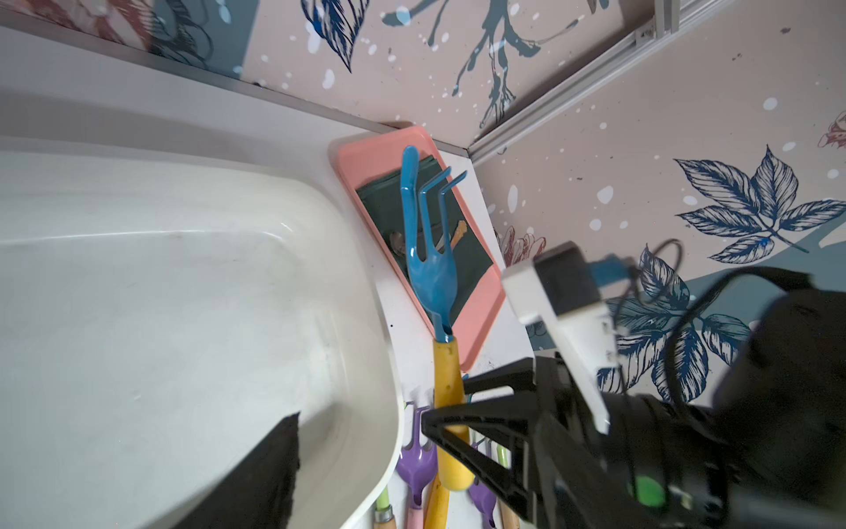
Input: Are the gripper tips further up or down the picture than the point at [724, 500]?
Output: up
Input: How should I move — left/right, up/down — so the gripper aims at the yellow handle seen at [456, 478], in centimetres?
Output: right by 2.7 / down by 13.3
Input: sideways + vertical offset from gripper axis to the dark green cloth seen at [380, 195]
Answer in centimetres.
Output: left by 5.7 / down by 3.7
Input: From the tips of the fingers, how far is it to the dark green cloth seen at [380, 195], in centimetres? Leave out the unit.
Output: 39.0
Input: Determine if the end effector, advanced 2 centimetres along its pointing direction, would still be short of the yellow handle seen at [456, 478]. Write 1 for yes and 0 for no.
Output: 1
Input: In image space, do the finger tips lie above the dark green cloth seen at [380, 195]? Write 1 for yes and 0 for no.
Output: 0
